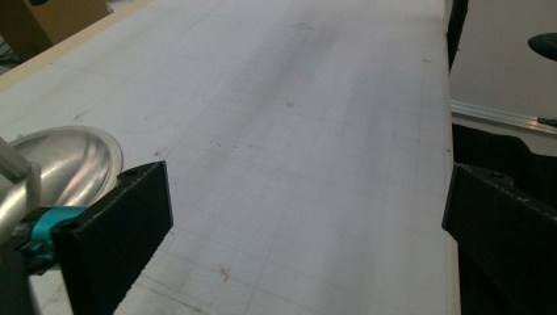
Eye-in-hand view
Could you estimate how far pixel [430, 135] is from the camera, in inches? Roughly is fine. Its depth is about 11 in.
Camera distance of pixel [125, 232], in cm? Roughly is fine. Estimated at 7 cm.
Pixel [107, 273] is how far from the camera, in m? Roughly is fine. Around 0.06 m.
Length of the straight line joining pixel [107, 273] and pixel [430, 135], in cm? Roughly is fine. Looks like 29 cm.
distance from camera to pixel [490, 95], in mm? The depth is 1262 mm.
